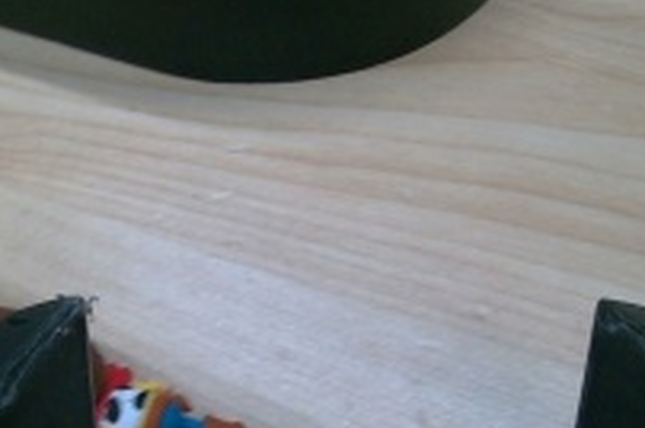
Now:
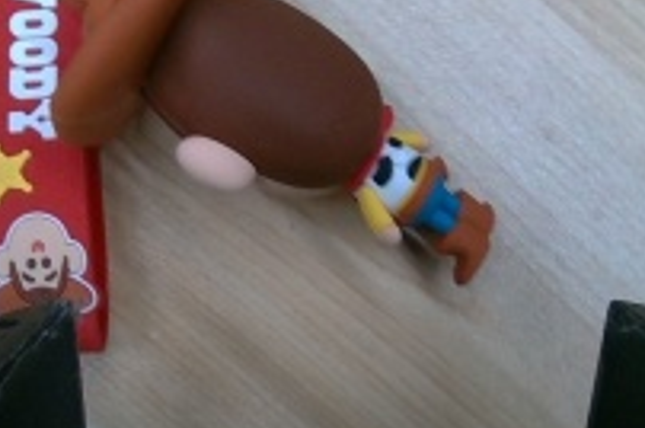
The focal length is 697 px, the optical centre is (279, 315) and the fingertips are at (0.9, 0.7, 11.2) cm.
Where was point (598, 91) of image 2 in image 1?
[313, 312]
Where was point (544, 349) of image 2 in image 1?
out of view
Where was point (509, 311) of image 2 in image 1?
out of view
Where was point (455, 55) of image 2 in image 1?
[186, 321]
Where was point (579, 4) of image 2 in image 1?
[277, 259]
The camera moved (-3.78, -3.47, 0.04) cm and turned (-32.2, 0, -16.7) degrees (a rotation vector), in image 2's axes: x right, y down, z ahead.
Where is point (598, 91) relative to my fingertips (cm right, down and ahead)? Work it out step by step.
Match in image 1: (313, 312)
Lens distortion: small
Corrected for the turn = (313, 312) rotated by (32.2, 0, 16.7) degrees = (383, -108)
Parallax in x = 383 − 598 = -215 px
Pixels from centre = 383 − 279 = 104 px
Depth = (focal length × move right − pixels from centre × move ahead) ÷ parallax = (697 × (-3.78) − 104 × 0.04) ÷ (-215) = (-2634.66 − 4.16) ÷ (-215) = -2638.82 ÷ (-215) = 12.3 cm
Right of the camera = (x − centre x) × depth ÷ focal length = (598 − 279) × 12.3 ÷ 697 = 5.6 cm
Down from the camera = (y − centre y) × depth ÷ focal length = (91 − 315) × 12.3 ÷ 697 = -4.0 cm
From the fingertips = (right, down, depth) − fingertips = (5.6, -4.0, 12.3) − (0.9, 0.7, 11.2) = (4.7, -4.7, 1.1) cm
Between the fingers? no
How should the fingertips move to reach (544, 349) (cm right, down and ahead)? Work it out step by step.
Match in image 1: out of view, so can't triangulate
Depth by eye ≈ 12.3 cm
Right of the camera = (x − centre x) × depth ÷ focal length = (544 − 279) × 12.3 ÷ 697 = 4.7 cm
Down from the camera = (y − centre y) × depth ÷ focal length = (349 − 315) × 12.3 ÷ 697 = 0.6 cm
From the fingertips = (right, down, depth) − fingertips = (4.7, 0.6, 12.3) − (0.9, 0.7, 11.2) = (3.8, -0.1, 1.1) cm
Between the fingers? maybe
